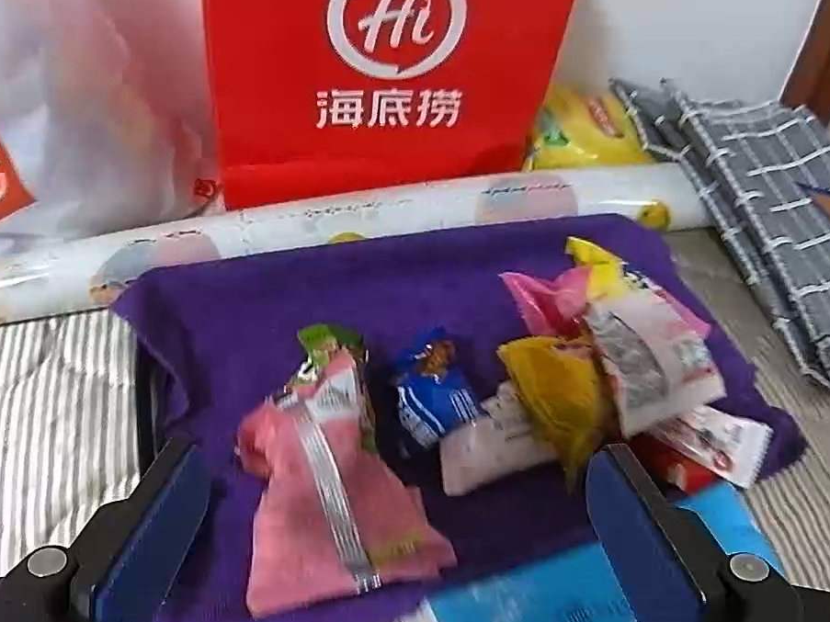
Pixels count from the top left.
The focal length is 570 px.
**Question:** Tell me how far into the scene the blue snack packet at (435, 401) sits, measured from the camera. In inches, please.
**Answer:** 10.5 in

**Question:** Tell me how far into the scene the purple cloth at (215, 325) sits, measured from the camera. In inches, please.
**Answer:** 12.5 in

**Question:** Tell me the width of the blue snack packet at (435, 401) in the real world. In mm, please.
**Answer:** 35 mm

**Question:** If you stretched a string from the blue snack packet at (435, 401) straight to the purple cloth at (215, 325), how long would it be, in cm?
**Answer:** 13.9 cm

